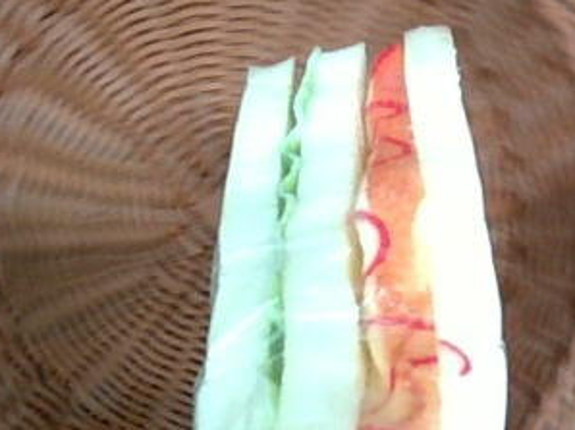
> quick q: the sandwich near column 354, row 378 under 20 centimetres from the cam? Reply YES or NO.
YES.
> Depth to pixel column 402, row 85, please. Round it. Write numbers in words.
Sixteen centimetres.
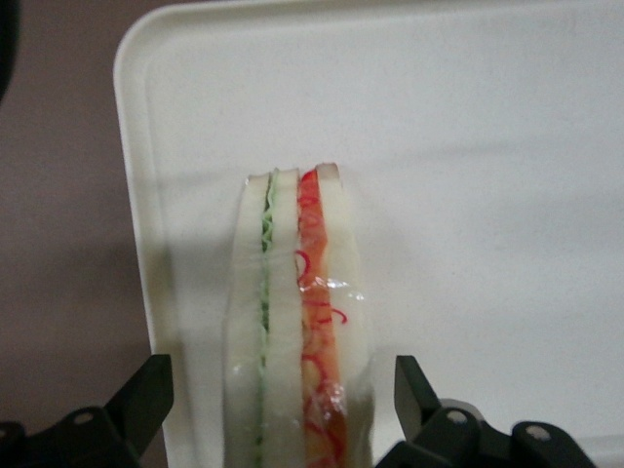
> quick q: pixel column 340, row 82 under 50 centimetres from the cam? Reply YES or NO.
YES.
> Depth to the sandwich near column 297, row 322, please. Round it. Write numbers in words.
Thirteen centimetres.
